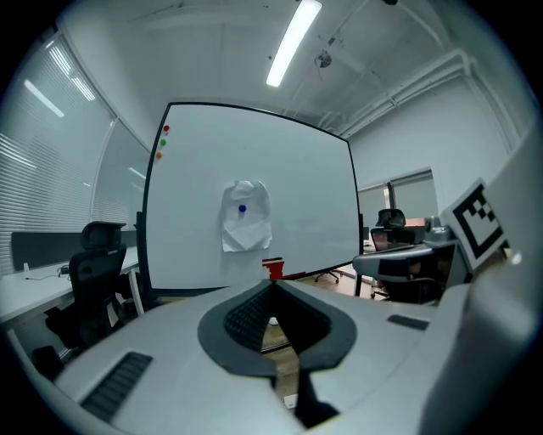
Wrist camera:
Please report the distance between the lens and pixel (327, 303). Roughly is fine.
around 6cm
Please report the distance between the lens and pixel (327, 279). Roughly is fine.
around 240cm
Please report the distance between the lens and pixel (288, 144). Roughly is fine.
around 63cm
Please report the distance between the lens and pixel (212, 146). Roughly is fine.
around 50cm
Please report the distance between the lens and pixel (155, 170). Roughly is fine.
around 41cm
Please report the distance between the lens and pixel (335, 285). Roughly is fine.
around 208cm
